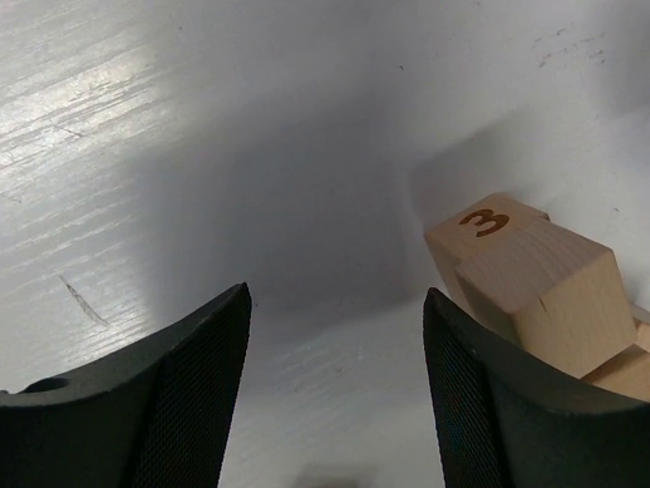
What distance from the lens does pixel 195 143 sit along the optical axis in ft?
0.464

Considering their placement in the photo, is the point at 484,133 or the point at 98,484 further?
the point at 484,133

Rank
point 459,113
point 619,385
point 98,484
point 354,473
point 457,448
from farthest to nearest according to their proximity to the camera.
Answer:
point 354,473 → point 459,113 → point 619,385 → point 457,448 → point 98,484

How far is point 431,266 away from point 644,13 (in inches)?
4.43

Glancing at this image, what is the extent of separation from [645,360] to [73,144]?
16.4cm

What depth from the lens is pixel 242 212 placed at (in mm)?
150

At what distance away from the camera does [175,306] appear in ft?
0.509

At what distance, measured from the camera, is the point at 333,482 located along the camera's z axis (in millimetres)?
191

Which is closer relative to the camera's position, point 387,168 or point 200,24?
point 200,24

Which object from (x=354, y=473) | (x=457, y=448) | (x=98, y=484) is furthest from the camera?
(x=354, y=473)

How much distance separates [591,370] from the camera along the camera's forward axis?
121 millimetres

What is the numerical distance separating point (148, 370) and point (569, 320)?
0.093m

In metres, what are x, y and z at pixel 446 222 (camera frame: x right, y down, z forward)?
(0.041, -0.007, 0.164)

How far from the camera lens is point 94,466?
2.56 inches

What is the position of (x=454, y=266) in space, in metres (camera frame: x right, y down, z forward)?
(0.039, 0.007, 0.146)

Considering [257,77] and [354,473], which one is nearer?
[257,77]

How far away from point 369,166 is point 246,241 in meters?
0.045

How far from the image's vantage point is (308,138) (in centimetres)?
14.7

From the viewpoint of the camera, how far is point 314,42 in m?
0.139

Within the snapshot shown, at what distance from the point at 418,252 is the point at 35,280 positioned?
11.7cm

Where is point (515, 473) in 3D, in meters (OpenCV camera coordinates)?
(0.024, 0.029, 0.062)

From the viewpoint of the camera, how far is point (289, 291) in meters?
0.162

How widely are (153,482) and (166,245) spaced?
79 millimetres
